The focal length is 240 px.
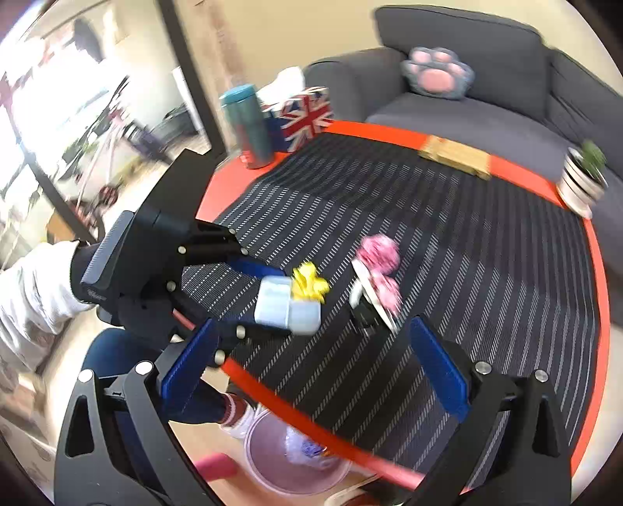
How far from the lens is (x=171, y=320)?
13.9cm

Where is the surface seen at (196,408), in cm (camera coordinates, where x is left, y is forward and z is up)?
(22.2, 34.7, -30.1)

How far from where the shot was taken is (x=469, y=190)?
29.9 cm

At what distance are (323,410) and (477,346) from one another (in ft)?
0.496

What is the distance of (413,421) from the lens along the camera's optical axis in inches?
5.80

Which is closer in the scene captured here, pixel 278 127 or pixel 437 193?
pixel 437 193

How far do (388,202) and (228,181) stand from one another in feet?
0.981

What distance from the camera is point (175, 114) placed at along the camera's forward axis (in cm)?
200.8

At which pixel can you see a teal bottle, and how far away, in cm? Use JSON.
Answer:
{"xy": [246, 125], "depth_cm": 37.0}

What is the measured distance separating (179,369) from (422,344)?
0.329 ft

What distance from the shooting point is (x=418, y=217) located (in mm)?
281

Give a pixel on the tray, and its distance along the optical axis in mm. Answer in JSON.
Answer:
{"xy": [289, 308], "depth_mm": 210}

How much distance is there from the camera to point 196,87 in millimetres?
1141

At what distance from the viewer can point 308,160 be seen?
41.5cm

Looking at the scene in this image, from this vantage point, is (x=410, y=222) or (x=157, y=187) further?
(x=410, y=222)

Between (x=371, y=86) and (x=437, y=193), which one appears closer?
(x=437, y=193)

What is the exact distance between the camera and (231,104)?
1.092 ft

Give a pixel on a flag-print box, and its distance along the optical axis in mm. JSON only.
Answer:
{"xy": [307, 116], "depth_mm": 440}

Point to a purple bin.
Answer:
[296, 462]

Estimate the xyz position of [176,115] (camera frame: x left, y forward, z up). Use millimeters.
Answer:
(1484, 2001, 1503)

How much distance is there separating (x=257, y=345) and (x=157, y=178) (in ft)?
6.718
